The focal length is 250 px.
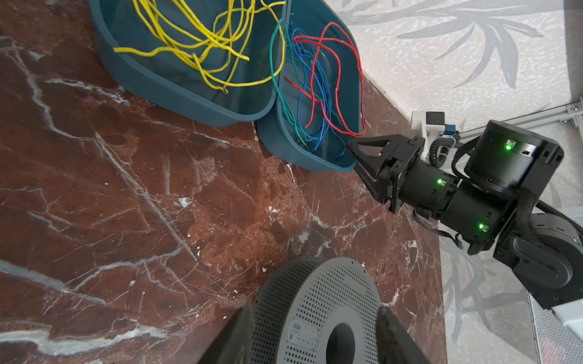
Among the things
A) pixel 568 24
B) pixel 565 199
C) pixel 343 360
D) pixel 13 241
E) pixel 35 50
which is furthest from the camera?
pixel 565 199

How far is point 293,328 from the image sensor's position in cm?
26.1

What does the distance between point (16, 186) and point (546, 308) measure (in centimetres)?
46.1

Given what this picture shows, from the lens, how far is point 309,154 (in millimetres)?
314

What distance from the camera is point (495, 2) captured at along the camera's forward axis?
0.426 meters

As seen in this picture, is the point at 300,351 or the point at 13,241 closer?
the point at 13,241

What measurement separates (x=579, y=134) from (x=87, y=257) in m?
0.992

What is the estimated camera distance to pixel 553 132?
63.7 cm

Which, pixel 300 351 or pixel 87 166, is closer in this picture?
pixel 87 166

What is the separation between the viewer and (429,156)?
0.321 meters

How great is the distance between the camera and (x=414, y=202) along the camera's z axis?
0.305m

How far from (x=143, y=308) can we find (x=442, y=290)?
0.744 m

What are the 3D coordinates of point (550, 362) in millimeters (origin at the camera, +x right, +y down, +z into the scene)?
(545, 355, 491)

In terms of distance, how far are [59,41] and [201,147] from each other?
13.7 centimetres

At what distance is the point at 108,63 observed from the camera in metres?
0.221

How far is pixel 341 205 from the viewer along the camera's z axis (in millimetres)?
445

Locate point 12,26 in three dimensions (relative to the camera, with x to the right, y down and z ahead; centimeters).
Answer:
(-21.3, -11.2, 21.3)

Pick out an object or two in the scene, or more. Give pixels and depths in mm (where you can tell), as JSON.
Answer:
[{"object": "yellow cables", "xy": [192, 20]}, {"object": "grey perforated spool", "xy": [317, 342], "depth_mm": 278}]
